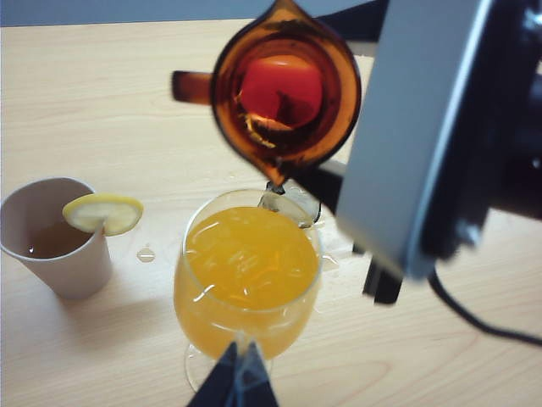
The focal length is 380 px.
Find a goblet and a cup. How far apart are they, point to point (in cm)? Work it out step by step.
Goblet: at (248, 270), depth ≈ 18.0 cm
Cup: at (254, 136), depth ≈ 16.1 cm
Difference across the image ≈ 6.0 cm
Depth difference = 18.0 - 16.1 = 1.9 cm
Distance = √(difference across the image² + depth difference²) = √(6.0² + 1.9²) = 6.3 cm
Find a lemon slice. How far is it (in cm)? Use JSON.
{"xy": [103, 212], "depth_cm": 28.1}
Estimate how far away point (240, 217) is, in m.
0.196
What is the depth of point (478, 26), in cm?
7.7
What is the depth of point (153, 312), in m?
0.349
